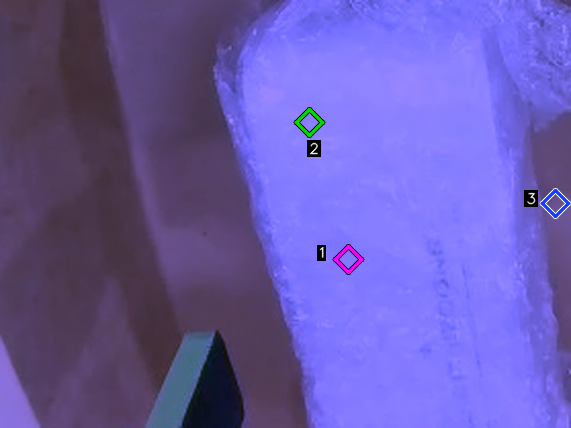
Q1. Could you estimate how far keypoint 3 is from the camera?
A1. 8.4 inches.

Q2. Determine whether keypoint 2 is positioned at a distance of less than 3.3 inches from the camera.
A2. No.

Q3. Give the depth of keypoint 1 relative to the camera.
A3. 5.7 inches.

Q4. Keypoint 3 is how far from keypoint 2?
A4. 4.3 inches.

